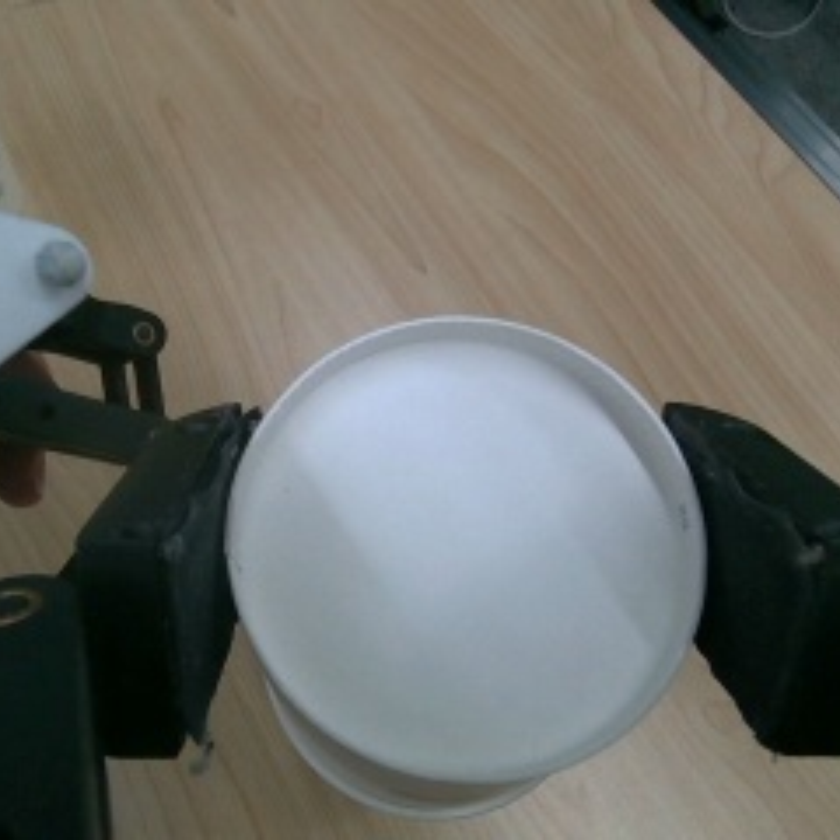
gripper opening for the paper cup at pixel (x=467, y=544): 5.1 centimeters
